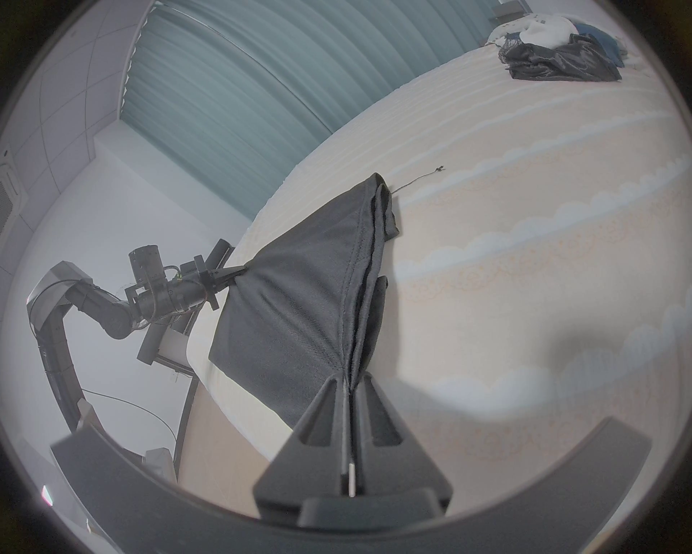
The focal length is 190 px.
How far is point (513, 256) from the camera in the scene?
74 mm

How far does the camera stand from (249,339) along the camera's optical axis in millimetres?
182

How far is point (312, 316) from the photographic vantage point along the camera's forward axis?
13.7cm

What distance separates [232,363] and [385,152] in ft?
1.178

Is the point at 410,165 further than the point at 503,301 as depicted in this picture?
Yes

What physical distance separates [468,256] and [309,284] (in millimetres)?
120

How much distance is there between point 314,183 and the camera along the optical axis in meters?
0.443

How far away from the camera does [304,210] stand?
14.39 inches

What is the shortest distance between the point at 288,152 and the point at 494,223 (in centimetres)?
190.2

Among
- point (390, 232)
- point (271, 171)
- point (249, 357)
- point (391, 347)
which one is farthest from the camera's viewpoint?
point (271, 171)

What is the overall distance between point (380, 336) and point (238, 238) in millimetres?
2529

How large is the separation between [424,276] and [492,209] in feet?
0.207

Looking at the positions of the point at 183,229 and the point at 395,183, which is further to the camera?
the point at 183,229

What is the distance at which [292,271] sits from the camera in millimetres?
188

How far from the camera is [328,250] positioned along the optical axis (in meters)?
0.169

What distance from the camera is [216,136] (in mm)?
1330

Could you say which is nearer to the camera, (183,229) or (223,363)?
(223,363)

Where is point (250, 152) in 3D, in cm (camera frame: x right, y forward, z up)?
(-92.8, 149.8, 122.0)

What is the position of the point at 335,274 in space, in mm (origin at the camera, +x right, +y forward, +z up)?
(-7, 145, 2)

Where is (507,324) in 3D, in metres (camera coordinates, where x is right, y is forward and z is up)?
(0.070, 0.064, -0.020)

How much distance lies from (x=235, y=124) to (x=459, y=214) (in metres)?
2.069

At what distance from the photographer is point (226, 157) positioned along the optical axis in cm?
153.7

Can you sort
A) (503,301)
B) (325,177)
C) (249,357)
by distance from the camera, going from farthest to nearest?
(325,177)
(249,357)
(503,301)
